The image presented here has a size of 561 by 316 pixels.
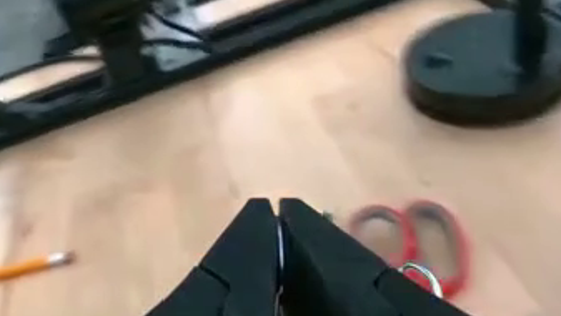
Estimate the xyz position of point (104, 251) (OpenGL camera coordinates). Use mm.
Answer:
(-139, -74, -413)

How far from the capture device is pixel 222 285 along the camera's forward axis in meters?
0.07

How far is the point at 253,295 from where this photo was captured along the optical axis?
67 millimetres

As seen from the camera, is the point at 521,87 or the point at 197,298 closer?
the point at 197,298

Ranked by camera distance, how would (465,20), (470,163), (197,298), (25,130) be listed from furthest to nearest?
1. (25,130)
2. (465,20)
3. (470,163)
4. (197,298)

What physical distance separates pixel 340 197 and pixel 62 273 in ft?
0.72

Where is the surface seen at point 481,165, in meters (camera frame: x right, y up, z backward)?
(0.139, -0.005, -0.397)

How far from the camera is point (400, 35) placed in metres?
0.55

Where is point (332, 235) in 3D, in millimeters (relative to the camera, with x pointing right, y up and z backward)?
(8, -12, -88)

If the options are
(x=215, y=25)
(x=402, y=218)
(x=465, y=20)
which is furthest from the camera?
(x=215, y=25)

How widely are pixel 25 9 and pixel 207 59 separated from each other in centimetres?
311.7

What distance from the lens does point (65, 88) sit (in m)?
0.59

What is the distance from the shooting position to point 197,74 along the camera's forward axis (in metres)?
0.58

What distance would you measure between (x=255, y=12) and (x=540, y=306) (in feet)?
1.42

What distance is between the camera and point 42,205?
1.553ft

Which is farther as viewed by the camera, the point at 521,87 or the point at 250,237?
the point at 521,87

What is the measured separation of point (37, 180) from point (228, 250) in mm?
482

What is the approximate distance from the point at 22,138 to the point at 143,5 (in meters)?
0.20

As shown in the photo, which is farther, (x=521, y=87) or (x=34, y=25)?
(x=34, y=25)

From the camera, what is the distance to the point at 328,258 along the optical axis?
0.08 meters

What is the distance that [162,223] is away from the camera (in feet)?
1.39

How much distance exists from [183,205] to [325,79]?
0.19 meters

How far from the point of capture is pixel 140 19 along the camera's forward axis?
0.54 meters
